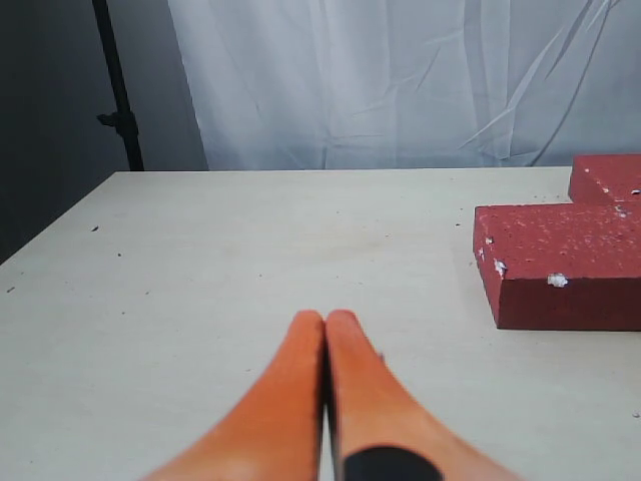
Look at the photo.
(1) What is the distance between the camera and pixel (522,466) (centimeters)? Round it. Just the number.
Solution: 29
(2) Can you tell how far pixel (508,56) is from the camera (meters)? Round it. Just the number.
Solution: 0.63
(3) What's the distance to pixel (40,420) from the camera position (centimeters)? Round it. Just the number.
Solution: 35
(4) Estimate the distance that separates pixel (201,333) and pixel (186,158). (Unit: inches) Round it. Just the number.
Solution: 17
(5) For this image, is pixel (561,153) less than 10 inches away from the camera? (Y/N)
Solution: N
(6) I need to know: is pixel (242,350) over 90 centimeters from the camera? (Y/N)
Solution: N
